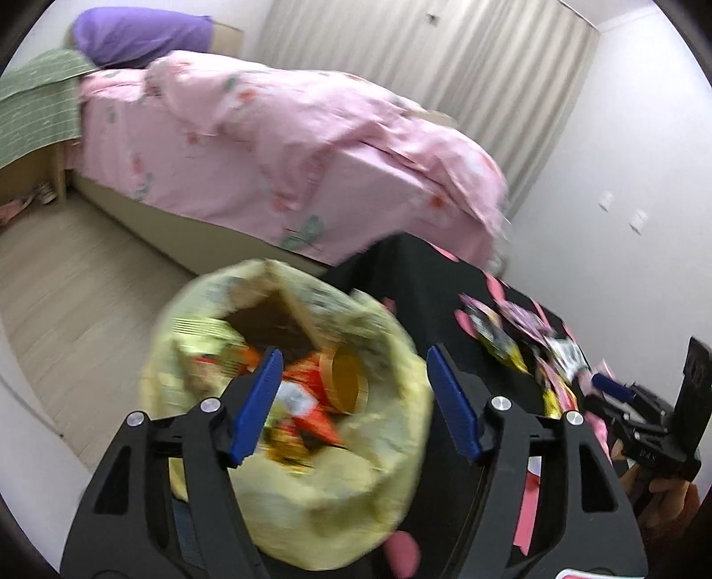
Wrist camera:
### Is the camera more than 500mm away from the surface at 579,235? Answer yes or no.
yes

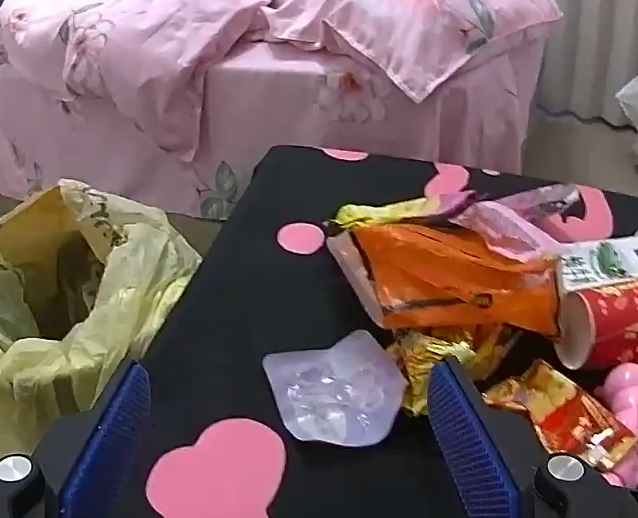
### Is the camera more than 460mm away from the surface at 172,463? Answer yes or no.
no

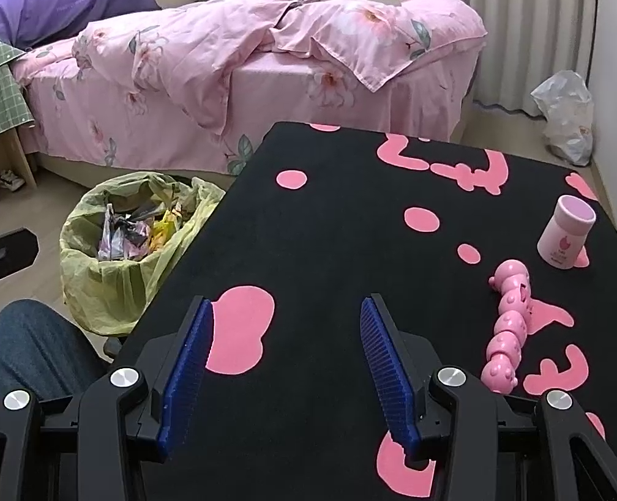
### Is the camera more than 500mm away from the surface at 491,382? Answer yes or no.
no

